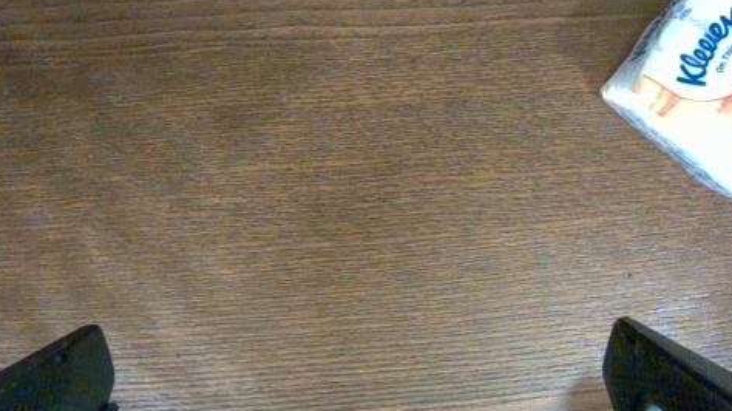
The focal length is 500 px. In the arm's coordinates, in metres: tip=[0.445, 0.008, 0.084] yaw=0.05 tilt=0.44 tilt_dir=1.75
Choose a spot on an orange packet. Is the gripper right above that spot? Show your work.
Orange packet: at (728, 85)
Where the gripper would land: (373, 260)
Error right in the image: about 0.108 m
Error up in the image: about 0.060 m
Image right, in the arm's axes = (cos(yaw), sin(yaw)) = (cos(0.05), sin(0.05)) = (0.999, 0.050)
Image up, in the arm's axes = (-sin(yaw), cos(yaw)) = (-0.050, 0.999)
Move = error right * image right + error up * image up = 0.108 * (0.999, 0.050) + 0.060 * (-0.050, 0.999) = (0.105, 0.065) m
Target = tip + move = (0.445, 0.008) + (0.105, 0.065) = (0.550, 0.073) m
Distance to move = sqrt(0.105^2 + 0.065^2) = 0.123 m
Lined up (within 0.02 m)? 0.123 >= 0.02, so no
